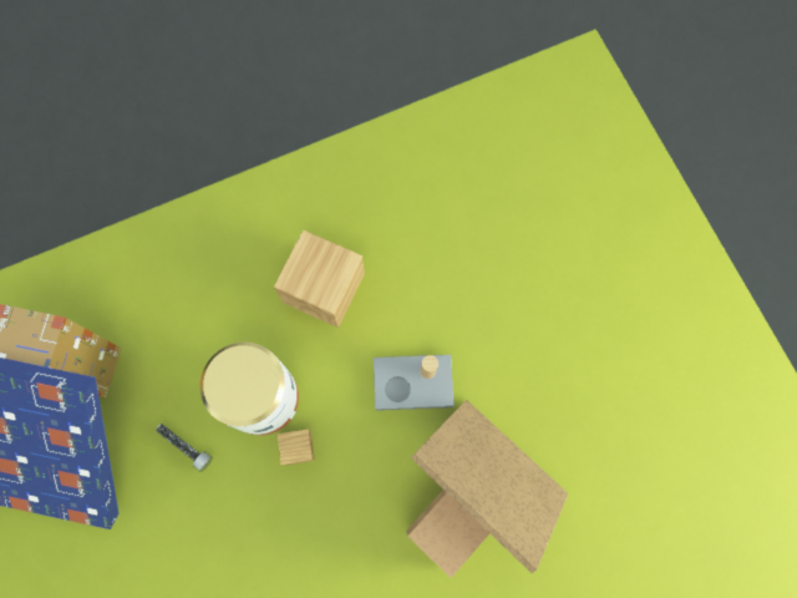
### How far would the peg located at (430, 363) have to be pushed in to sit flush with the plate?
46 mm.

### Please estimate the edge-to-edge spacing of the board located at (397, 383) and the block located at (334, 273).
49 mm.

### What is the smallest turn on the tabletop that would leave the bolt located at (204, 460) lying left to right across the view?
36°.

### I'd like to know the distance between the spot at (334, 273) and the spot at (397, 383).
130 mm.

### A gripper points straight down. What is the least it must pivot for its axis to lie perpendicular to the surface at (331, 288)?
0°.

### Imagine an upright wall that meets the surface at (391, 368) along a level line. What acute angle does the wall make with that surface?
90°.

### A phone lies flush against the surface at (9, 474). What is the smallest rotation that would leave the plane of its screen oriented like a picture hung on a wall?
37°.

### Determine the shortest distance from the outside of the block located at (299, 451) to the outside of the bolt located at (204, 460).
67 mm.

